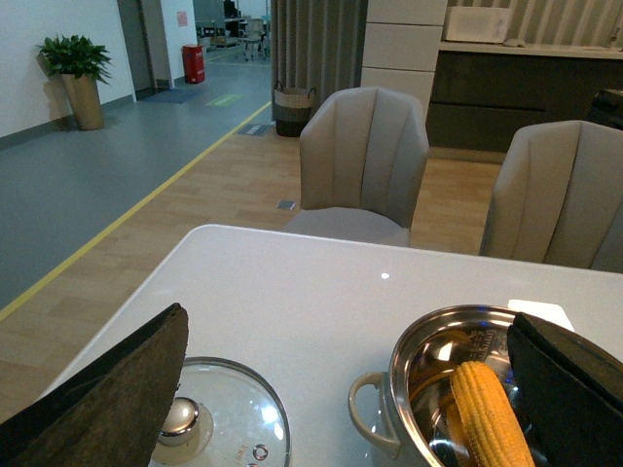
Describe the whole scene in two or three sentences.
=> A white table holds a metal pot with a yellow ear of corn inside and a round glass lid, with the dark gripper fingers showing at the lower edges. Two padded chairs stand on the far side of the table. Behind them are cabinets with a counter, a curtain, and a grey floor area with a potted plant by the wall.
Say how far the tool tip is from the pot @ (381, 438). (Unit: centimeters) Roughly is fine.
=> approx 28 cm
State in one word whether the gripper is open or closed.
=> Open
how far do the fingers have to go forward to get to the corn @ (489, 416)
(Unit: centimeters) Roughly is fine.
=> Looks like 13 cm.
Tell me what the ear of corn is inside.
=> The metal pot
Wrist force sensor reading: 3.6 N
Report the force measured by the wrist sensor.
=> The wrist sensor measures a force of 3.6 N.
